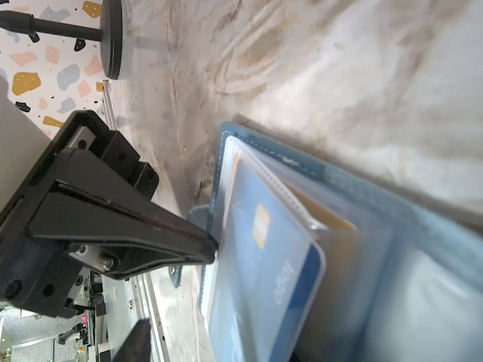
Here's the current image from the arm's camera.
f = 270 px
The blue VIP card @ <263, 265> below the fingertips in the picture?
no

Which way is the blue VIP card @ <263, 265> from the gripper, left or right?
right

